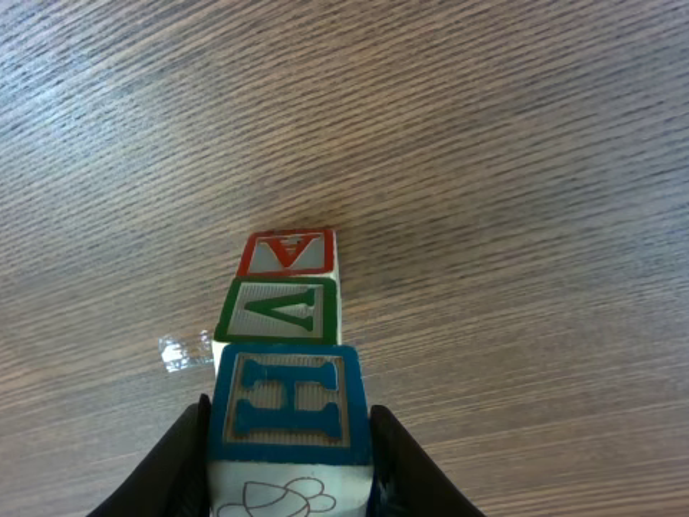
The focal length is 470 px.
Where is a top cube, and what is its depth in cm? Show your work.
Pixel: (287, 252)
Endpoints: (244, 250), (335, 254)
Size in the image = sqrt((335 - 244)^2 + (254 - 250)^2) = 91 px
True size: about 3.0 cm
Depth = focal length * true size / size in the image = 470 * 3.0 / 91 = 15.5 cm
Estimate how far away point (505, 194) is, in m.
0.150
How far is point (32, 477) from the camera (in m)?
0.248
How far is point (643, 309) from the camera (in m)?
0.166
